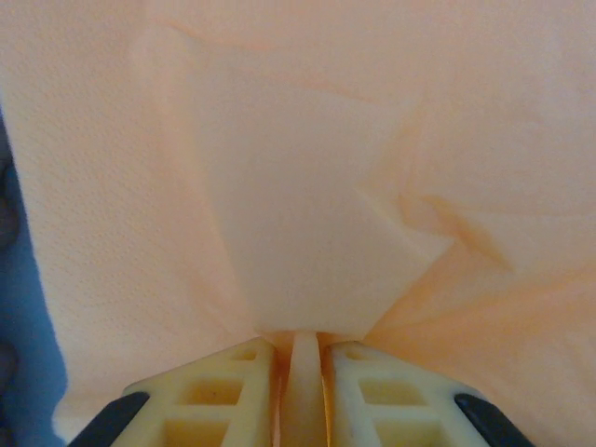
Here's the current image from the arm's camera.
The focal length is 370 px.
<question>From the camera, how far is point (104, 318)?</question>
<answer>13.8 cm</answer>
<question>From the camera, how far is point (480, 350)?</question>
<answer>13.2 cm</answer>
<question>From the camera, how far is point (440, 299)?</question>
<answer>13.1 cm</answer>
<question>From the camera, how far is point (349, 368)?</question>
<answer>7.3 cm</answer>
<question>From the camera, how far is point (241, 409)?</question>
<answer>6.0 cm</answer>
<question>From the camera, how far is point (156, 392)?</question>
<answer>6.4 cm</answer>
